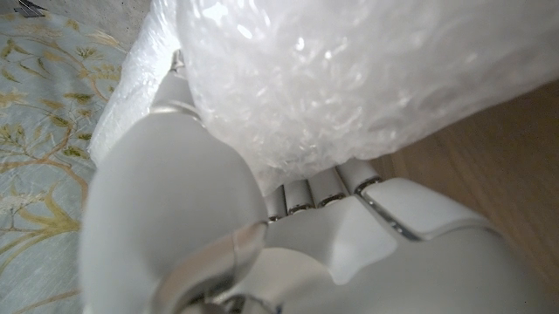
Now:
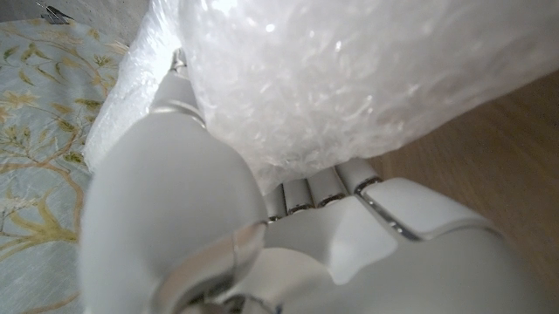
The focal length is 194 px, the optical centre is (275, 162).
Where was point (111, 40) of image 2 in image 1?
[92, 30]
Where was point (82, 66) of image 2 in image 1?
[66, 60]
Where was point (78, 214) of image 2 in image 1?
[86, 205]
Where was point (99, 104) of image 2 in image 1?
[89, 97]
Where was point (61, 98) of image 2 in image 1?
[50, 93]
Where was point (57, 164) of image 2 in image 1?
[57, 159]
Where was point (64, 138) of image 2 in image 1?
[59, 133]
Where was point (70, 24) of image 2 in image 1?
[45, 16]
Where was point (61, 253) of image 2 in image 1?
[76, 243]
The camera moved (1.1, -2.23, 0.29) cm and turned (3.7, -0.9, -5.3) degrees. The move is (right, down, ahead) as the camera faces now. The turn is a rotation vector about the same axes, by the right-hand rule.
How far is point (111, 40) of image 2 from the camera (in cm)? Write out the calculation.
Same point in image 1: (92, 30)
Lens distortion: small, but non-square pixels can throw off triangulation
Depth by eye ≈ 66.8 cm
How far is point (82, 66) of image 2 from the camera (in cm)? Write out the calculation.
Same point in image 1: (66, 60)
Lens distortion: small, but non-square pixels can throw off triangulation
Depth by eye ≈ 55.3 cm
